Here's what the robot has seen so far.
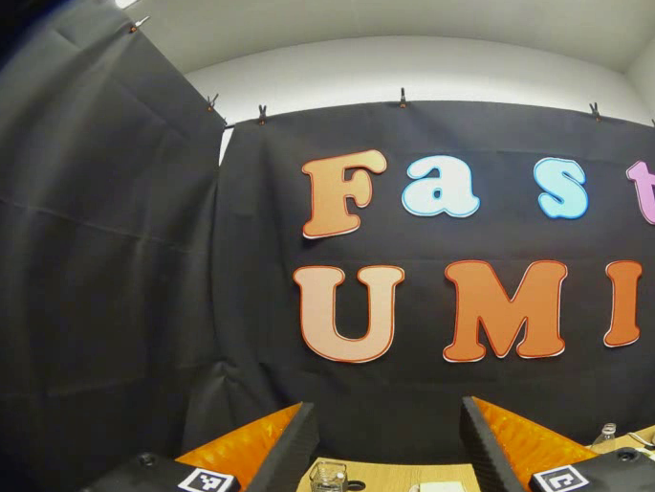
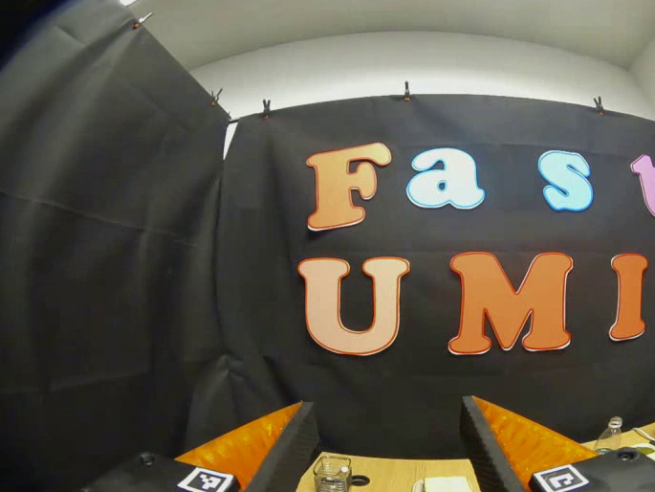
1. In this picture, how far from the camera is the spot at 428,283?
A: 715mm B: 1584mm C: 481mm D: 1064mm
A
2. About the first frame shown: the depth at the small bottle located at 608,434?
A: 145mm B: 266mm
B
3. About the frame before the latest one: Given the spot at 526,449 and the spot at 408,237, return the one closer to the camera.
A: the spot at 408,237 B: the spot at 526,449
B
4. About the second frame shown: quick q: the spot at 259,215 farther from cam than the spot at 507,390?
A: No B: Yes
B
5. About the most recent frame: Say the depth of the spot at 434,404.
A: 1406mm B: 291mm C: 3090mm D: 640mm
D
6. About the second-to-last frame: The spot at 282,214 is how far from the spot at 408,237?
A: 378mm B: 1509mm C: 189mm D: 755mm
A
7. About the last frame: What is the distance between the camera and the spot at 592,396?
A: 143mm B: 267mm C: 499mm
C
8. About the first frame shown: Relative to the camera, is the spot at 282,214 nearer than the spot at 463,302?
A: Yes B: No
B
